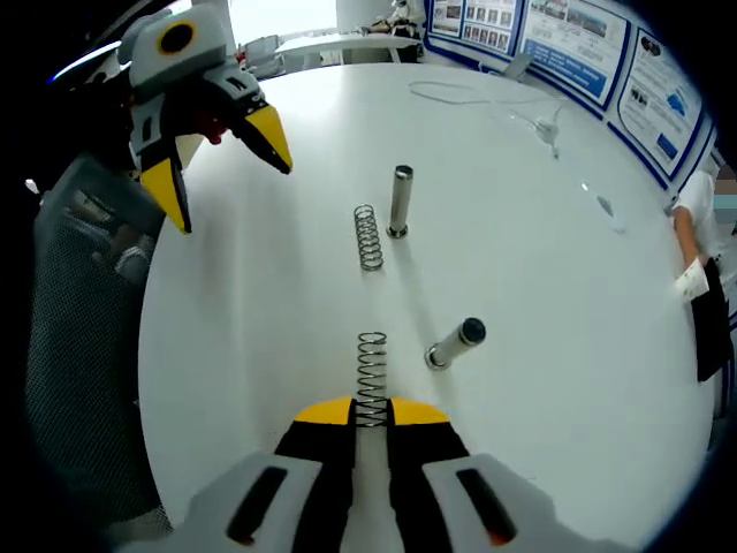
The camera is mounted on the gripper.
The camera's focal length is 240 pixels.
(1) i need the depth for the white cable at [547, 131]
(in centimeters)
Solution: Around 27 cm.
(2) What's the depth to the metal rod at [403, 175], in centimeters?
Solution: Looks like 13 cm.
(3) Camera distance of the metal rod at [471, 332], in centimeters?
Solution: Roughly 9 cm from the viewpoint.
